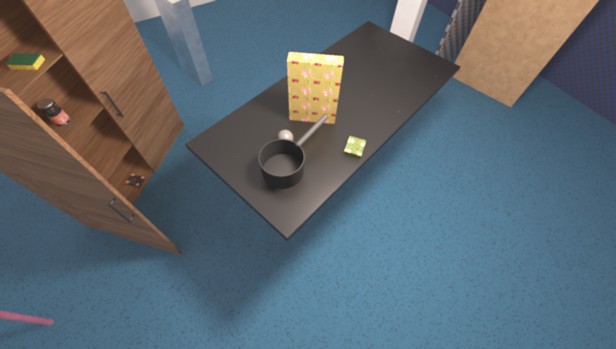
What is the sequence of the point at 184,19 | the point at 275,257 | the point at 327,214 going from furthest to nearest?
the point at 184,19 → the point at 327,214 → the point at 275,257

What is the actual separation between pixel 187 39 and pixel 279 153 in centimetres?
146.0

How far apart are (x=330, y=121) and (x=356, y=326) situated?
104.5 cm

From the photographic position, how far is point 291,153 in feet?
3.915

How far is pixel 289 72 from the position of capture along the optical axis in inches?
43.36

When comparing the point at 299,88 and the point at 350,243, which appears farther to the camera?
the point at 350,243

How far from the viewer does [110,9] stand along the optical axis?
4.550ft

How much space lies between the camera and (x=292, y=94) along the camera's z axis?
1190 millimetres

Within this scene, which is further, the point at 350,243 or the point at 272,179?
the point at 350,243

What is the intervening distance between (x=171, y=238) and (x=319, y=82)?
1.284 m

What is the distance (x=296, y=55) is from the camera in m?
1.076

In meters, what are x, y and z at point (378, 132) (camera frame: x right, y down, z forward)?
(0.309, -0.182, 1.290)

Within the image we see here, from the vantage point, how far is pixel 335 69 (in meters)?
1.070

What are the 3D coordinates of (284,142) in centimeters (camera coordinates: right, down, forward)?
(-9.2, -12.6, 114.8)

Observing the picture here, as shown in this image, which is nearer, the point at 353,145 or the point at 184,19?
the point at 353,145

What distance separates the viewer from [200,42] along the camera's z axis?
2194mm

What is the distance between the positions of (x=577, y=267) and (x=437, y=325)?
3.062ft

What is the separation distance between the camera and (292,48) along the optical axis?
9.038 feet

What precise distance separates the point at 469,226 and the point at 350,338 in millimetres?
996

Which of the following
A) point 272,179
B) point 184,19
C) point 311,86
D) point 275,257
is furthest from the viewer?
point 184,19

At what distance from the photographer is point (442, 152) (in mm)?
2138

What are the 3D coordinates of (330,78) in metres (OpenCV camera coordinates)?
(0.083, -0.360, 1.105)

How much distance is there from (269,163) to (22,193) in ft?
5.963
